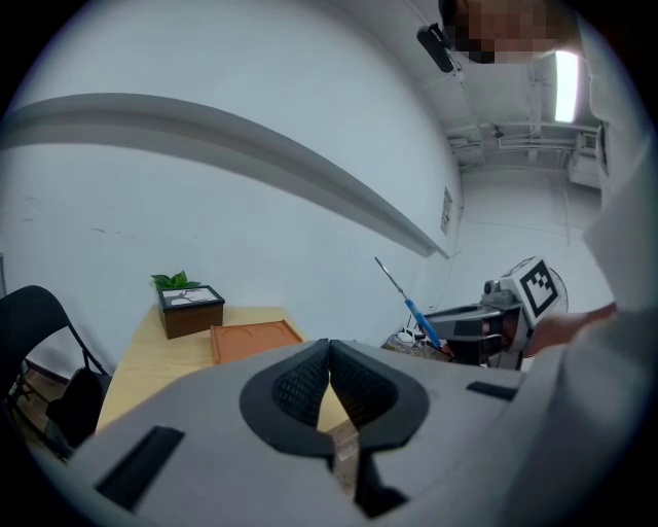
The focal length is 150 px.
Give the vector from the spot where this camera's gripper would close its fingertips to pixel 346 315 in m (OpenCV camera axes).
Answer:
(0.117, 0.338, 1.026)

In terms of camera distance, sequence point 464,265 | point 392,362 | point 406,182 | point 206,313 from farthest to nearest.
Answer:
point 464,265, point 406,182, point 206,313, point 392,362

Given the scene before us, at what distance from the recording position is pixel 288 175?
690 mm

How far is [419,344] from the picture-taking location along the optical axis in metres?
1.582

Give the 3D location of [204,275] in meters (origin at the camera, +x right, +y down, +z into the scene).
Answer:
(-0.552, 0.050, 0.567)

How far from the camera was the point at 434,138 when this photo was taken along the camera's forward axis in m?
1.358

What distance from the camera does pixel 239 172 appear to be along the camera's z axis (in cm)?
56.2

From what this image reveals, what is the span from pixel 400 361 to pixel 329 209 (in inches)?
34.49

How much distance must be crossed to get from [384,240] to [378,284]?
0.379 metres

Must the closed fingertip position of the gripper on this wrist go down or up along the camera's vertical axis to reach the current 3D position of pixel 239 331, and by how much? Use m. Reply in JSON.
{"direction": "down", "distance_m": 0.152}

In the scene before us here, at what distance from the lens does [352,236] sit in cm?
100.4

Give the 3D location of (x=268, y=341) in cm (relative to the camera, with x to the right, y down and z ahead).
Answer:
(-18.4, 23.1, 41.6)

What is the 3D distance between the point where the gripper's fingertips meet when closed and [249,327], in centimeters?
45.3

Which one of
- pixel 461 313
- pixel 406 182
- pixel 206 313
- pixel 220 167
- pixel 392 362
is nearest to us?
pixel 392 362

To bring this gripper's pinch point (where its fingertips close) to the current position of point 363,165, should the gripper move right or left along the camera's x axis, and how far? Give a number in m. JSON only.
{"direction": "right", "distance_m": 0.173}

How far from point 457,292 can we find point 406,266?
1.534 m

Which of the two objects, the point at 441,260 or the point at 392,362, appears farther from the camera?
the point at 441,260

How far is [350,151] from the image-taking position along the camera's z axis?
2.279 ft

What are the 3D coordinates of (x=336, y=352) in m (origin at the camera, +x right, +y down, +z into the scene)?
(0.004, 0.059, 0.094)

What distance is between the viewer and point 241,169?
0.563m

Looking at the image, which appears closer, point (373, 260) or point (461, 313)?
point (461, 313)

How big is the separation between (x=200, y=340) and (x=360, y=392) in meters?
0.573

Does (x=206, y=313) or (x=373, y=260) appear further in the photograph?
(x=373, y=260)

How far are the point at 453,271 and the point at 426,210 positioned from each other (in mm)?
1641

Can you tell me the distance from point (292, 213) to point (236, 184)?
29.2cm

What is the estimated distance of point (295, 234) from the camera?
779 millimetres

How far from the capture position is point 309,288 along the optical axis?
899 millimetres
